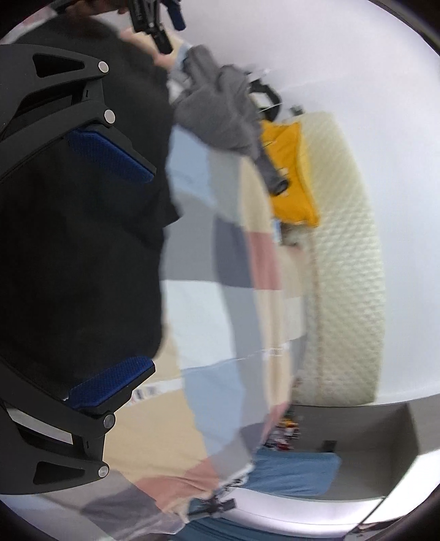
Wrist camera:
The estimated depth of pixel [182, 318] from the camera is 38 cm.
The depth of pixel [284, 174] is 89 cm.
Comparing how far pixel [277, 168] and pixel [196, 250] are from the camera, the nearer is pixel [196, 250].
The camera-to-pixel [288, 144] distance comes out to 90 cm.
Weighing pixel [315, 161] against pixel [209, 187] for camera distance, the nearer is pixel [209, 187].
